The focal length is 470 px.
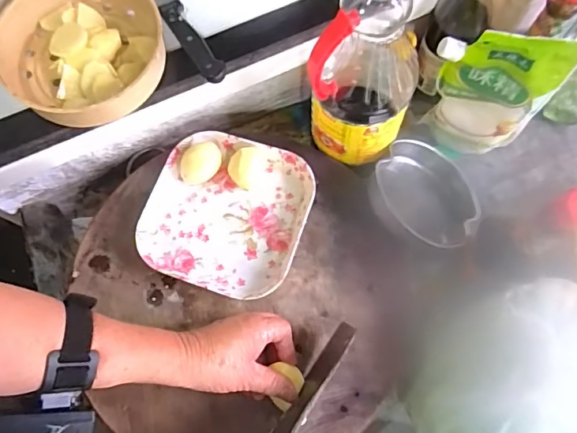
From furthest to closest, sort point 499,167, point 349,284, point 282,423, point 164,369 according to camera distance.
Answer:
point 499,167, point 349,284, point 282,423, point 164,369

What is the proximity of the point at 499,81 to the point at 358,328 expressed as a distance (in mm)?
313

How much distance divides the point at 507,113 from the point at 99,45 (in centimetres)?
46.0

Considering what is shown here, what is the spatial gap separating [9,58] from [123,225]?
0.670ft

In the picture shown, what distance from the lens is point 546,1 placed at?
0.519 meters

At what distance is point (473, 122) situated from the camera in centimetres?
58.4

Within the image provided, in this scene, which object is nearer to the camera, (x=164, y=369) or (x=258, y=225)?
(x=164, y=369)

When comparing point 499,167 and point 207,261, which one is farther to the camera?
point 499,167

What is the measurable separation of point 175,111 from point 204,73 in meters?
0.082

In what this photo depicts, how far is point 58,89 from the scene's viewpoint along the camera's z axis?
46.9 cm

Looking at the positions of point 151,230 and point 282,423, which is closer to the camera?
point 282,423

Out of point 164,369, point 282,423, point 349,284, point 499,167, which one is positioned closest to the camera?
point 164,369

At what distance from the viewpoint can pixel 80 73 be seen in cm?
45.7

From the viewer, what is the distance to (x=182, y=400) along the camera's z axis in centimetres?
48.6

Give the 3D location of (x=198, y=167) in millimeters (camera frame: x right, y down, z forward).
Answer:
(-102, -55, 529)

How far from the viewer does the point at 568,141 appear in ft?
2.101

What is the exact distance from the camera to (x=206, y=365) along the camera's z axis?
40.1 cm

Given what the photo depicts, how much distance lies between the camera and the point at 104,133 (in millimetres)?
510

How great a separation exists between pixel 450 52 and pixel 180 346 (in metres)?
0.398

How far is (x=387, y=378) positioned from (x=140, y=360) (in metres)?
0.252

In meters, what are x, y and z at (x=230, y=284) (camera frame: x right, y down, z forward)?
(-0.063, 0.074, 0.514)

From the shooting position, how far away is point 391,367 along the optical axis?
0.490m

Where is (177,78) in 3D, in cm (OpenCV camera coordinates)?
(-11.2, -14.0, 47.6)
